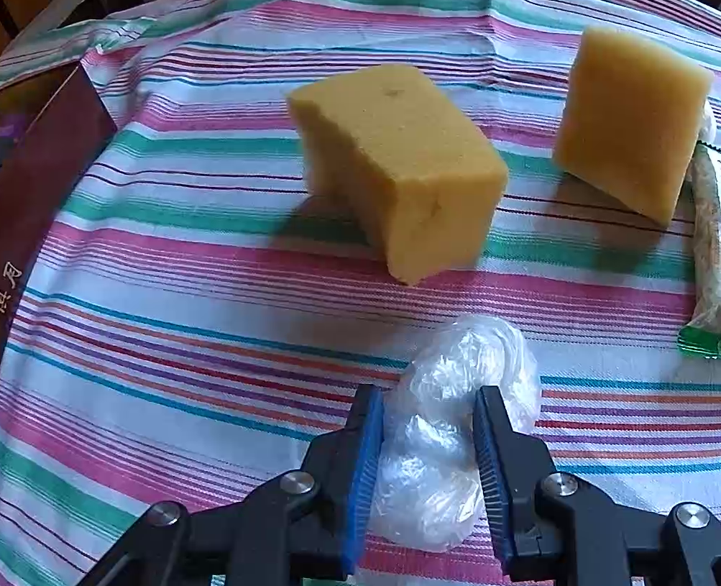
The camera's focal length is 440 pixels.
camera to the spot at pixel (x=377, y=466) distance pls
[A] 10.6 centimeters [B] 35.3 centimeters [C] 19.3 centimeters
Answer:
[A] 10.6 centimeters
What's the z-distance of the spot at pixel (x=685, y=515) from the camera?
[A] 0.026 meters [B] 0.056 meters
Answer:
[B] 0.056 meters
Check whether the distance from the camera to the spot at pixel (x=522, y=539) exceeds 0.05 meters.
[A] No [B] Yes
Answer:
[B] Yes
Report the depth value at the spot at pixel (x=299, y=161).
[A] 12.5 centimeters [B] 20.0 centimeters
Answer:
[B] 20.0 centimeters
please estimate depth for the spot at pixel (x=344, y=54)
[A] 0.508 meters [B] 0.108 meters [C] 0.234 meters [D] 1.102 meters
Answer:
[C] 0.234 meters
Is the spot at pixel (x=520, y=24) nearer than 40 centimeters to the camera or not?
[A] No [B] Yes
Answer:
[B] Yes
